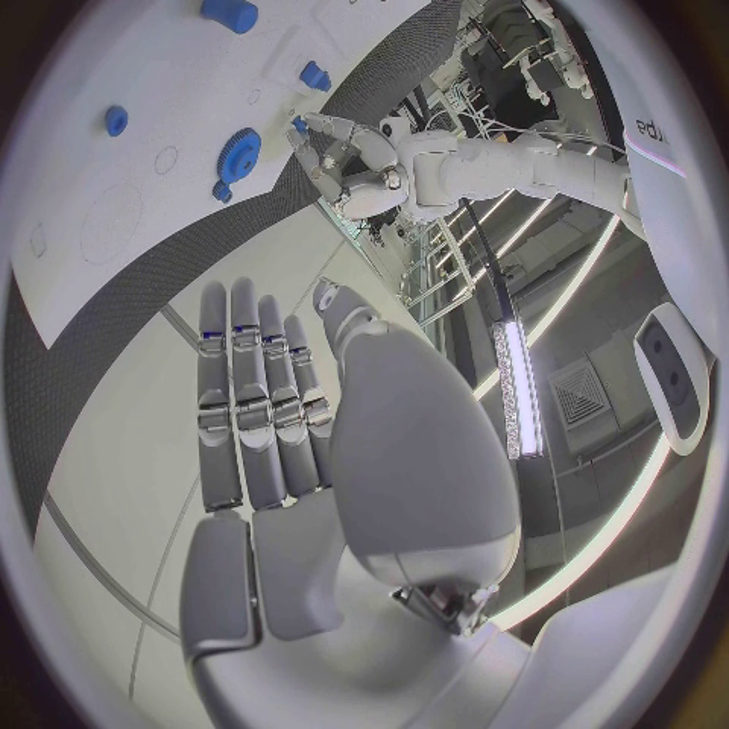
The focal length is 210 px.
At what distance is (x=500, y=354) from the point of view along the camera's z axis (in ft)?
1.89

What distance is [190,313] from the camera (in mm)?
812

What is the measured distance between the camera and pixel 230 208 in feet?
0.82

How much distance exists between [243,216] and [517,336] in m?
0.78

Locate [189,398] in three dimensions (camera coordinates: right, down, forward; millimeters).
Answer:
(-858, 142, 823)

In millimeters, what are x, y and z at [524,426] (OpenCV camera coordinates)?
(487, 146, 469)

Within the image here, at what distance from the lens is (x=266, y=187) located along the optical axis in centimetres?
29.4

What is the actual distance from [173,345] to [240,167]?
3.229 ft

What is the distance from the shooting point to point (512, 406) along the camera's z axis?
51.4 cm

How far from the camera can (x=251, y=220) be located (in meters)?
0.35

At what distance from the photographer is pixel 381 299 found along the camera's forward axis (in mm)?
1371

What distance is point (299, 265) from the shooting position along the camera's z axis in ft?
3.71

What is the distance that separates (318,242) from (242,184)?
3.449ft

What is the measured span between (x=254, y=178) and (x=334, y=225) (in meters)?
1.11

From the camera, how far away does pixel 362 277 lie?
1309 mm

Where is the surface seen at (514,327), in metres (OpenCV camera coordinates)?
(0.520, -0.097, 0.560)
